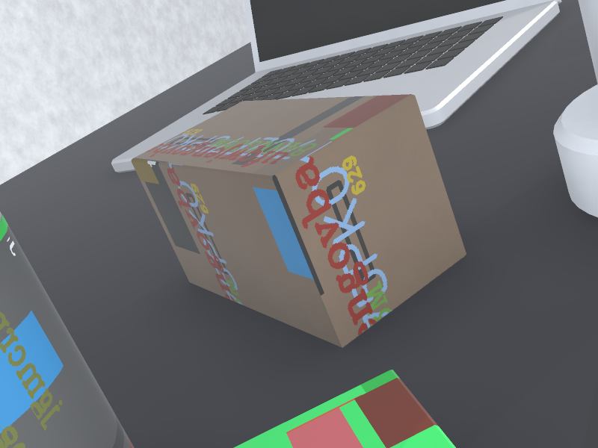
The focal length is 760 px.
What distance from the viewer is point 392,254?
0.284 meters

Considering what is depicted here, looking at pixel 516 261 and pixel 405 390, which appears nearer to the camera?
pixel 405 390

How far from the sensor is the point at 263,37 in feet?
2.679

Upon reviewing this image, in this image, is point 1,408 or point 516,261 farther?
point 516,261

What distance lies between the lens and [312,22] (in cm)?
77.1

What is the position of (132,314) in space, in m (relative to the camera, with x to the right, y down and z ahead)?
(-0.083, 0.045, 0.377)

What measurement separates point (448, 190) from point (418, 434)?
213 millimetres

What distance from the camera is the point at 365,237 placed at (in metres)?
0.276

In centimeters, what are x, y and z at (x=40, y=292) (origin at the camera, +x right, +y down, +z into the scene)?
(-6.3, 1.7, 18.6)

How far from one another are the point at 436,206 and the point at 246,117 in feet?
0.345

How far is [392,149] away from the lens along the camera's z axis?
0.912 feet

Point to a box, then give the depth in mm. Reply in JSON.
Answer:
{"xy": [307, 208], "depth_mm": 260}

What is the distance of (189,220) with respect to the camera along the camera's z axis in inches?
13.31

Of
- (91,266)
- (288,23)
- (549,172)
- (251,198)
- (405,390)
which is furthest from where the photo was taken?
(288,23)

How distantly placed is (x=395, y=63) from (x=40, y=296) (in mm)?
471

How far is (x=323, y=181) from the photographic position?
0.862 ft

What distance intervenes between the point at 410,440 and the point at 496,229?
0.525 ft

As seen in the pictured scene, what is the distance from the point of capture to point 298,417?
0.198 m
